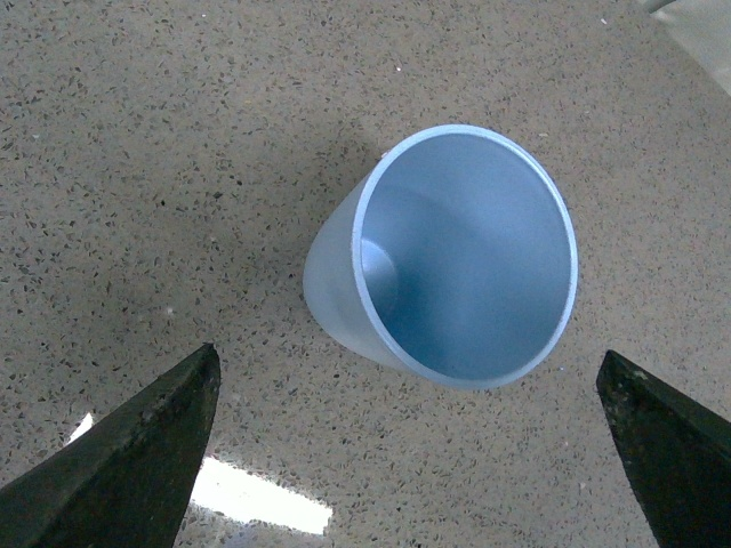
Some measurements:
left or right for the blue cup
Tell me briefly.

With the gripper as reference, the blue cup sits to the right.

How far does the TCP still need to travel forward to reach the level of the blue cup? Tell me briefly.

The gripper's remaining advance to be level with the blue cup is 103 mm.

